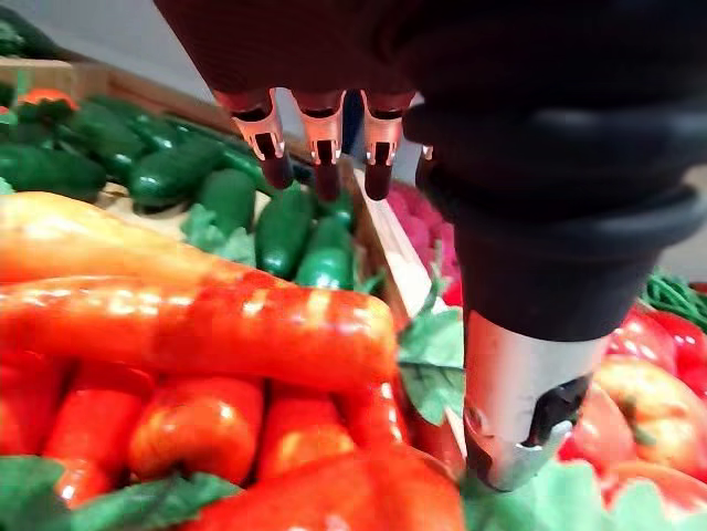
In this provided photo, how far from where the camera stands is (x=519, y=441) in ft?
0.258

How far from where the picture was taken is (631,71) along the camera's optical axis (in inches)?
1.58

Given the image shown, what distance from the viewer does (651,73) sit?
4.0 cm

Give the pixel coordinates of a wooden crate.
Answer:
(389,238)

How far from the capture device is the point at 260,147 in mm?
152

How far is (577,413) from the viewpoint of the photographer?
7.4cm

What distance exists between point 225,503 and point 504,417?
73 millimetres

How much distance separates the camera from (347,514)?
8.0cm

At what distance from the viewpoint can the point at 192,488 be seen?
0.302 ft

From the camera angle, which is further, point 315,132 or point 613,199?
point 315,132

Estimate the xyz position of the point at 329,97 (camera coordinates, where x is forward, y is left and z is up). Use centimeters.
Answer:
(13.2, 1.3, 7.0)

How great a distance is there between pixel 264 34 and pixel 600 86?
0.218 ft

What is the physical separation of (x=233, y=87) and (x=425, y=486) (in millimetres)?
122

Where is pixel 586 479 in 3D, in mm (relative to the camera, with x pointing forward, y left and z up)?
(110, -74, -67)

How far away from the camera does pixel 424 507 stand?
0.082 metres

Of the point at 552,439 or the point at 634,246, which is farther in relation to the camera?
the point at 552,439

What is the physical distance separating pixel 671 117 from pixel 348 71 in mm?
64

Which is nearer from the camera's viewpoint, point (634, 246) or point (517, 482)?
point (634, 246)
